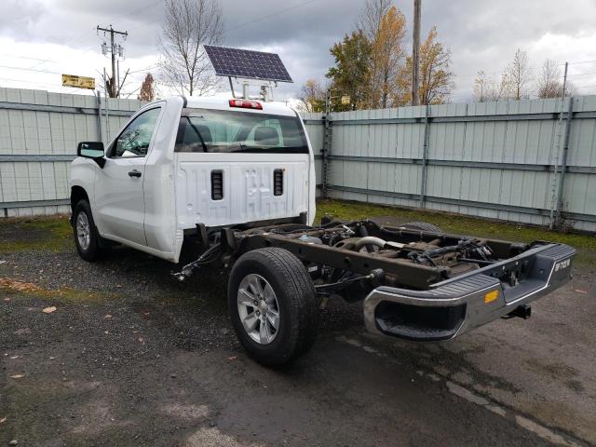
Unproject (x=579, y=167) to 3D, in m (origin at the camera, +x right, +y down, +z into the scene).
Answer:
(5.17, -1.03, 8.79)

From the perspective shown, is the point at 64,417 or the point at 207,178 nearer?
the point at 64,417

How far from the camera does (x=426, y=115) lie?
11.2 meters

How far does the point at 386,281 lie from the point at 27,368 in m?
2.71

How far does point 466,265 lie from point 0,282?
16.7 feet

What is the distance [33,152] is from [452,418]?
989cm

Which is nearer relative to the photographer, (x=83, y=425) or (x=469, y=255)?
(x=83, y=425)

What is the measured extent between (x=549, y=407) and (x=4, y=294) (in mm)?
5218

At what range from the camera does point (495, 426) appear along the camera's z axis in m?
2.96

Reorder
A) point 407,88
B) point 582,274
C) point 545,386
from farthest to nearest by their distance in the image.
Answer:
1. point 407,88
2. point 582,274
3. point 545,386

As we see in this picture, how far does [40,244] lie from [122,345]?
15.4ft

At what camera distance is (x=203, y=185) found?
4719mm

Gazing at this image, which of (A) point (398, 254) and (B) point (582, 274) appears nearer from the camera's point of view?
(A) point (398, 254)

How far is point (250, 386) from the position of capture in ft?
11.1

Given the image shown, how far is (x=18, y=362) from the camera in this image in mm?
3633

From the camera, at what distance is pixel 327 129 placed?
13.7 metres

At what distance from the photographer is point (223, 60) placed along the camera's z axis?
28.5ft

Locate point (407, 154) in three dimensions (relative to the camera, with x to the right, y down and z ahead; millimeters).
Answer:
(2688, -1704, 11773)

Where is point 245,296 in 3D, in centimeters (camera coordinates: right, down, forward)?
(-42, 58, 381)

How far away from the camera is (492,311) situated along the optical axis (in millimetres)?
2971

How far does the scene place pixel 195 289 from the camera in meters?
5.57

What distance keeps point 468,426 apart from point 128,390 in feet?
7.36

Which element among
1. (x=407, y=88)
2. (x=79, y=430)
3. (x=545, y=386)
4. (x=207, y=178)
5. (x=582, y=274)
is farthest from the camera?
(x=407, y=88)
